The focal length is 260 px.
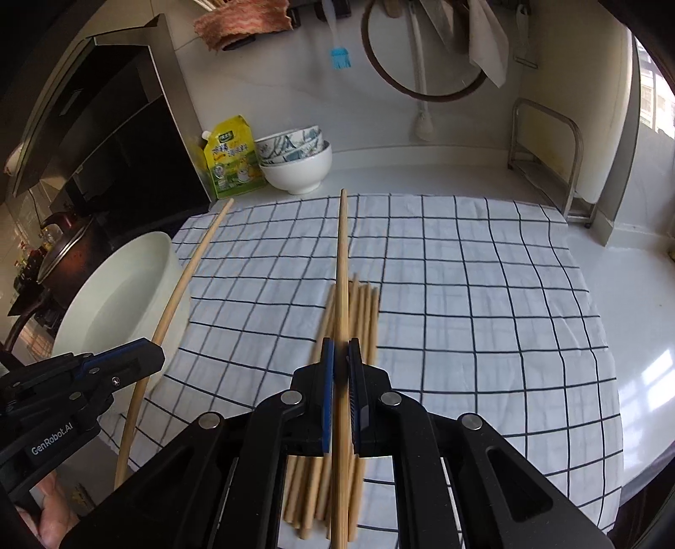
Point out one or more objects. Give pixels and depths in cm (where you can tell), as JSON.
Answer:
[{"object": "pot", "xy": [63, 249]}, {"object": "large white tub", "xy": [122, 295], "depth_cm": 32.8}]

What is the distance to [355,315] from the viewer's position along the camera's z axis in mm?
251

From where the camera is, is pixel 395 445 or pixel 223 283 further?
pixel 223 283

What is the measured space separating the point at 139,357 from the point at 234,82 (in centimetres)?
54.5

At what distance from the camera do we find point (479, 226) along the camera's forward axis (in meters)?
0.307

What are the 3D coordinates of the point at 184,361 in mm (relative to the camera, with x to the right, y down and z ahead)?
(-179, 84, 253)

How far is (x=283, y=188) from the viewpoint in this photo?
444 millimetres

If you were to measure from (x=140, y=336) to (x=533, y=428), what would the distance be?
360 mm

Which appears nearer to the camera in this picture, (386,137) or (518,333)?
(518,333)

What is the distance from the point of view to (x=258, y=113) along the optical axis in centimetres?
43.0

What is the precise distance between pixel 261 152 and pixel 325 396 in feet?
1.387

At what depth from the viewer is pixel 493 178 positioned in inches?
15.88

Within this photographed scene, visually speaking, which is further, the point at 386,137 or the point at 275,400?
the point at 386,137

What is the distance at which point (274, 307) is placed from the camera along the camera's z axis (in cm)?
28.2

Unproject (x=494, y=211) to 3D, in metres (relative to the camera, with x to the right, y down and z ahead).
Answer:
(0.213, -0.105, 0.299)

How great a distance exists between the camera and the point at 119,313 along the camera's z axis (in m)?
0.300

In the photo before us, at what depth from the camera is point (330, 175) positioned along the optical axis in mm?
498

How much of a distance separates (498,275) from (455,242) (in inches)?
2.88
